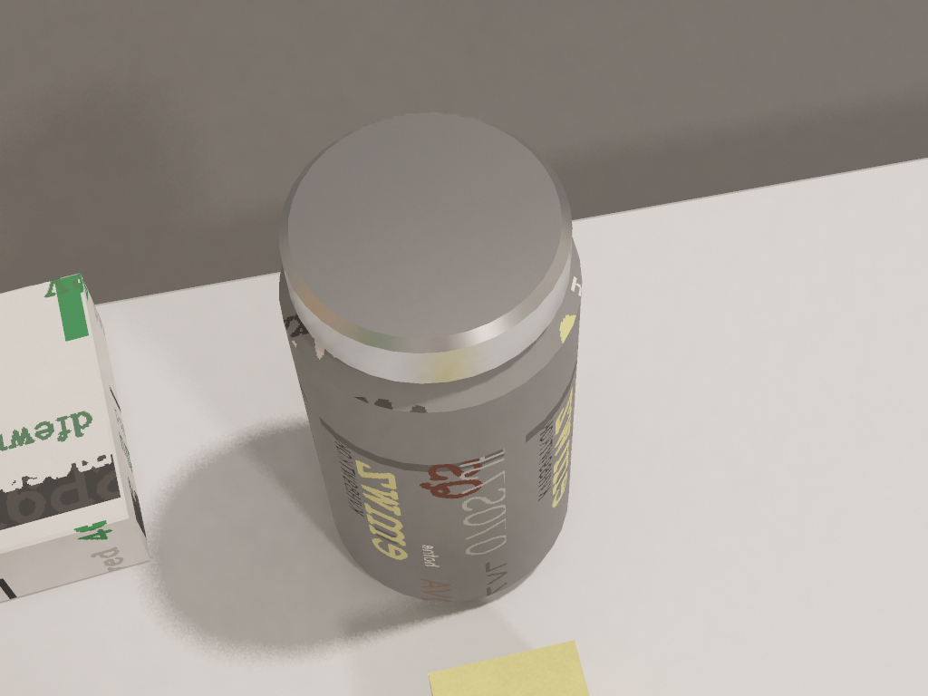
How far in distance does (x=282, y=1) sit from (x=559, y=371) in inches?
8.89

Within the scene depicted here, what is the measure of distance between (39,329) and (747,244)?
7.62 inches

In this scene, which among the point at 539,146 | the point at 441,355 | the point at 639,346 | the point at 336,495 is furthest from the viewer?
the point at 539,146

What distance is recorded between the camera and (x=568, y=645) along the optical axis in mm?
337

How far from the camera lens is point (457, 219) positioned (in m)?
0.287

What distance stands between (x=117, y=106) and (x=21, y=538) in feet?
0.636

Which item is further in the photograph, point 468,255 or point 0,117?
point 0,117

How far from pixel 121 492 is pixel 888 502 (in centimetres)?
19.1

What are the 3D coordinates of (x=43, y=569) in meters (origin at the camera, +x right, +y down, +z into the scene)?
(-0.103, 0.054, 0.374)

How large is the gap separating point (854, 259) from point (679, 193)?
19.3 centimetres

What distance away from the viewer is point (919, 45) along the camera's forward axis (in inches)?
22.17

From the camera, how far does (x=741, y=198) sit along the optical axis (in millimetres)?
438

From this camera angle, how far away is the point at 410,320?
0.905ft

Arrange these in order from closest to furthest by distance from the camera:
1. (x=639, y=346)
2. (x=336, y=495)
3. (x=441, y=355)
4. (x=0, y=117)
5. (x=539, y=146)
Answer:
1. (x=441, y=355)
2. (x=336, y=495)
3. (x=639, y=346)
4. (x=0, y=117)
5. (x=539, y=146)

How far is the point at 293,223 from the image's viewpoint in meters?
0.288

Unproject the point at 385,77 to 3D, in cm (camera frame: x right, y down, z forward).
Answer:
(-2.7, -9.2, 52.2)

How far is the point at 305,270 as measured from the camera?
0.925 ft

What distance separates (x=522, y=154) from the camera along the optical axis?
0.965ft

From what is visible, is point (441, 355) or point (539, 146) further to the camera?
point (539, 146)

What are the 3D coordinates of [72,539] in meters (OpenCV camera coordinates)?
(-0.093, 0.046, 0.365)

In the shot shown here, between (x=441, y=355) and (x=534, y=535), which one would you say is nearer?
(x=441, y=355)

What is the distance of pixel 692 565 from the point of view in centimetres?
38.1

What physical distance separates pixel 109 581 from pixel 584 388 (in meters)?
0.133
